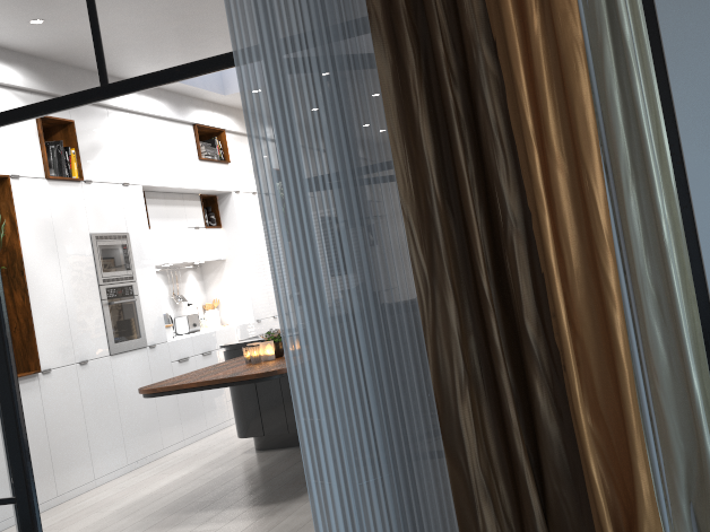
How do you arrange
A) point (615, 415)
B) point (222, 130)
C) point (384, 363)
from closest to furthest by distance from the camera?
point (615, 415), point (384, 363), point (222, 130)

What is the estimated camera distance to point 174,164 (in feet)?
31.8

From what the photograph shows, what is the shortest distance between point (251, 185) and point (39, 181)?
162 inches

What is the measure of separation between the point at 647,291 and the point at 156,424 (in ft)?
20.5

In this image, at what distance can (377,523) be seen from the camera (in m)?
3.34

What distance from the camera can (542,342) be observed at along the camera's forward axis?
3.10 metres

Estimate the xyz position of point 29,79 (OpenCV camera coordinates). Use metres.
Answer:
(-1.31, -0.75, 4.00)

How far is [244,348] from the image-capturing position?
21.7ft

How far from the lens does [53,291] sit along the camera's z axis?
7478 mm

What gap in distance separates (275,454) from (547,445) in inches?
192

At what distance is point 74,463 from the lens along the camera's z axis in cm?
737

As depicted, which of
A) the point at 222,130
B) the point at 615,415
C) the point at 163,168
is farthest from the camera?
the point at 222,130

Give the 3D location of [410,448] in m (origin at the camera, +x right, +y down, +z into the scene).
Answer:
(0.18, 0.60, 3.29)

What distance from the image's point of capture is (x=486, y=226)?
3.17m

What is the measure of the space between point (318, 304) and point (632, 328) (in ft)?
3.32

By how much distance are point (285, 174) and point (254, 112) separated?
239 millimetres

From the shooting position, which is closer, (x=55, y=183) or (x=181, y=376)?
(x=181, y=376)

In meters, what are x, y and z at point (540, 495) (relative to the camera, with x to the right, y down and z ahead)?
(0.58, 0.71, 3.15)

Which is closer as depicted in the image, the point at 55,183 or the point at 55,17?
the point at 55,17

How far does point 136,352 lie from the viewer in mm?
8456

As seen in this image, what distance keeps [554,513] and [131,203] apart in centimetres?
640

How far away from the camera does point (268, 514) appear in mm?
5687

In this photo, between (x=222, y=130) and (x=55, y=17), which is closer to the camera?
(x=55, y=17)
